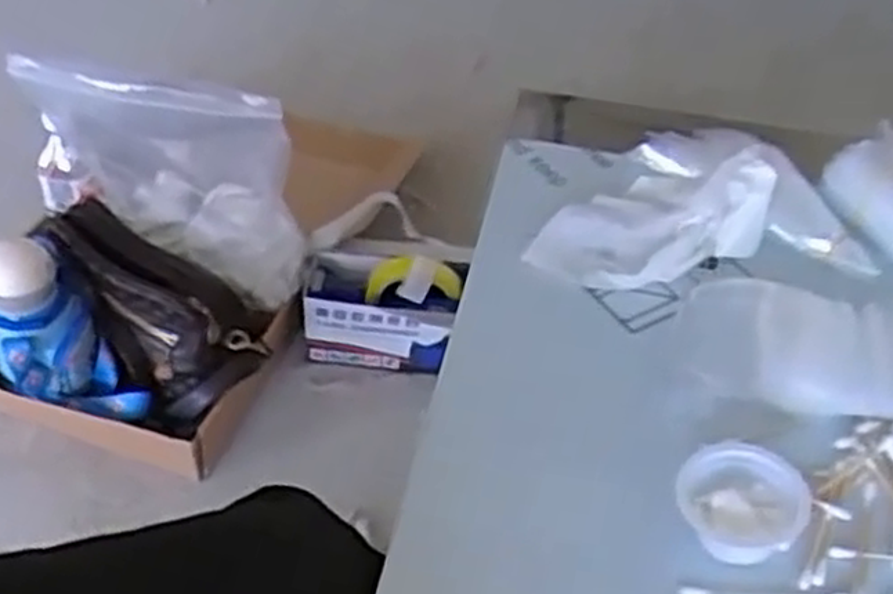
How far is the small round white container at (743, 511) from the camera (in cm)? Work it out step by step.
Edge pixels: (675, 502), (812, 502)
Physical span ≈ 6.2 cm
Apparent span = 812 - 675 = 137 px
Focal length ≈ 1020 px
Distance = focal length · physical span / apparent span = 1020 · 6.2 / 137 = 46.2 cm
